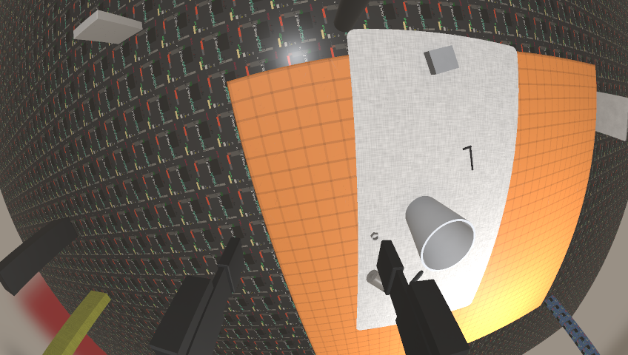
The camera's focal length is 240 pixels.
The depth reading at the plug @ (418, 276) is 40.5cm.
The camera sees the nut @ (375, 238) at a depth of 37.8cm.
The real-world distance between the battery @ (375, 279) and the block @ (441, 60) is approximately 36.1cm.
